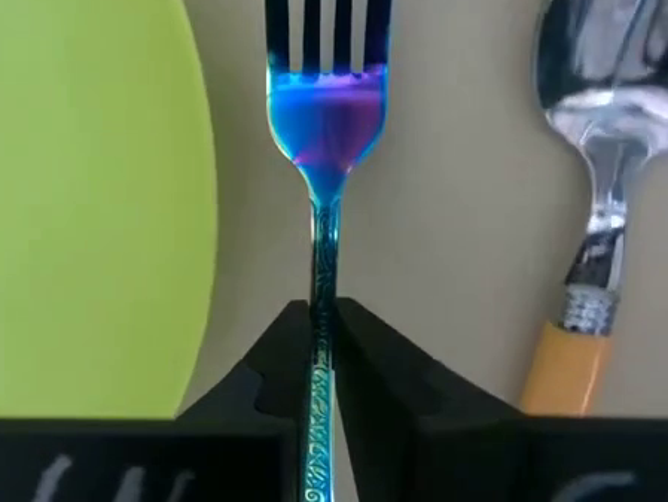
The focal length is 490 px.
Prompt: How far must the fingertips go to be at the blue-handled fork located at (x=328, y=107)?
Response: 4.6 centimeters.

Prompt: Check whether the end effector's approach axis comes within 3 centimeters of the orange-handled spoon located at (x=601, y=143).
Response: No.

Prompt: How far does the TCP still need to travel forward to reach the level of the orange-handled spoon located at (x=601, y=143)?
Response: 0.7 centimeters.

